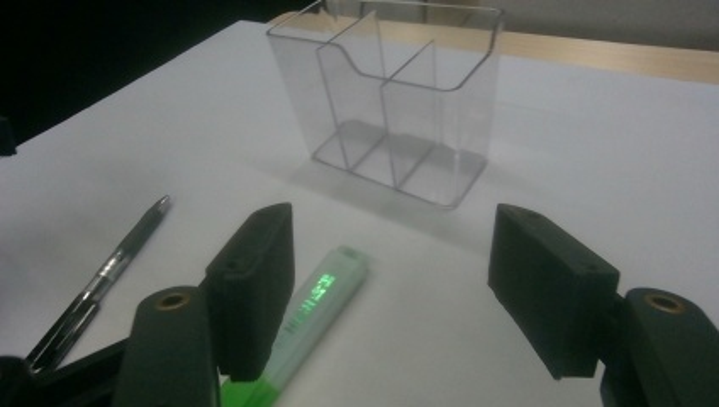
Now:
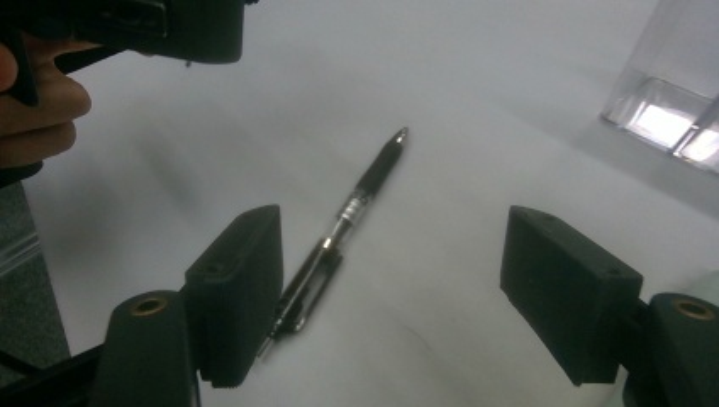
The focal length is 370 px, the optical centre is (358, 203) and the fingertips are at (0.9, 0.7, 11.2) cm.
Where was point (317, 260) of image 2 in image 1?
[75, 310]
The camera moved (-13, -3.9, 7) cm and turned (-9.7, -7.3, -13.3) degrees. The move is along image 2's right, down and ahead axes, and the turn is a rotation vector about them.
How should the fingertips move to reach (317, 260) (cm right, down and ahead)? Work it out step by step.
Match in image 1: (75, 310)
Lens distortion: small
Without the rotation = (75, 310) rotated by (9.7, 7.3, 13.3) degrees = (139, 184)
Disparity in x = 139 - 317 = -178 px
Pixels from centre = 139 - 358 = -219 px
Depth = (focal length * move right - pixels from centre * move ahead) / disparity = (370 * (-13) - (-219) * 7) / (-178) = (-4810 - (-1533)) / (-178) = -3277 / (-178) = 18.4 cm
Right of the camera = (x - centre x) * depth / focal length = (317 - 358) * 18.4 / 370 = -2.0 cm
Down from the camera = (y - centre y) * depth / focal length = (260 - 203) * 18.4 / 370 = 2.8 cm
From the fingertips = (right, down, depth) - fingertips = (-2.0, 2.8, 18.4) - (0.9, 0.7, 11.2) = (-2.9, 2.1, 7.2) cm
If I closed now, would that point be between the fingertips? no
